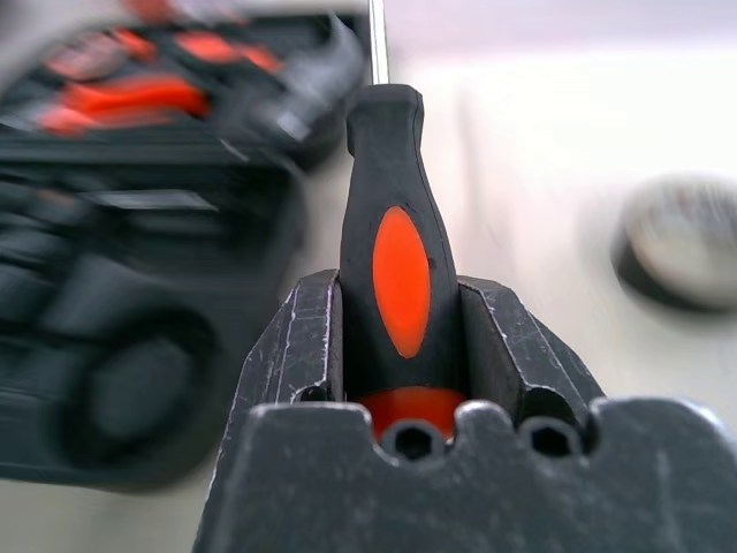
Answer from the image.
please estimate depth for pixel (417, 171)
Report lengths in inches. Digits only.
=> 3.6
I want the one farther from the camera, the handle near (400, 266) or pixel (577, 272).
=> pixel (577, 272)
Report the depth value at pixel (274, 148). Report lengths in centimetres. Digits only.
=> 20.4
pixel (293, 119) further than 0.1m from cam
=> yes
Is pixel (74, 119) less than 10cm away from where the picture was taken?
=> no
